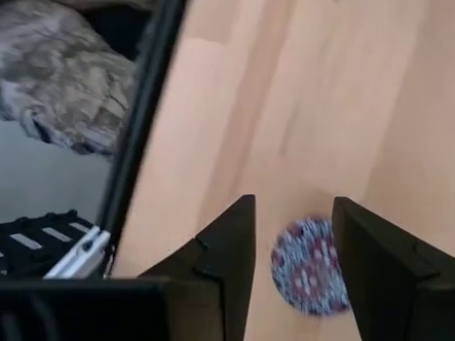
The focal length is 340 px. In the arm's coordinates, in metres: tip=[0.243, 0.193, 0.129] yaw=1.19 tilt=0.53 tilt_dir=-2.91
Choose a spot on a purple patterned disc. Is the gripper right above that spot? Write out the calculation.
Purple patterned disc: pixel (309, 267)
Going straight down, the gripper lands at: (342, 194)
Offset right in the image ≈ -0.015 m
Offset up in the image ≈ -0.043 m
Image right, in the arm's axes = (cos(yaw), sin(yaw)) = (cos(1.19), sin(1.19)) = (0.372, 0.928)
Image up, in the arm's axes = (-sin(yaw), cos(yaw)) = (-0.928, 0.372)
Move = offset right · image right + offset up · image up = -0.015 · (0.372, 0.928) + (-0.043) · (-0.928, 0.372) = (0.034, -0.030) m
Target = tip + move = (0.243, 0.193) + (0.034, -0.030) = (0.277, 0.163) m
Distance to move = √(0.034² + (-0.030)²) = 0.045 m
Lined up (within 0.02 m)? 0.045 ≥ 0.02, so no
